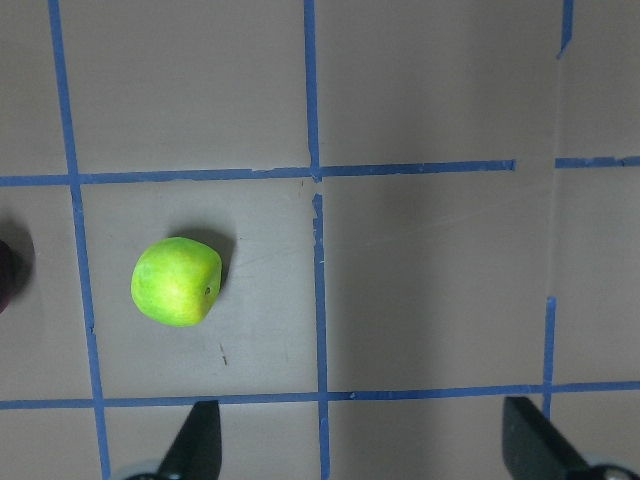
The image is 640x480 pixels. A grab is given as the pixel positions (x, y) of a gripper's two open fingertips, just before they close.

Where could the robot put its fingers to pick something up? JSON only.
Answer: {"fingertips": [[146, 243], [210, 317]]}

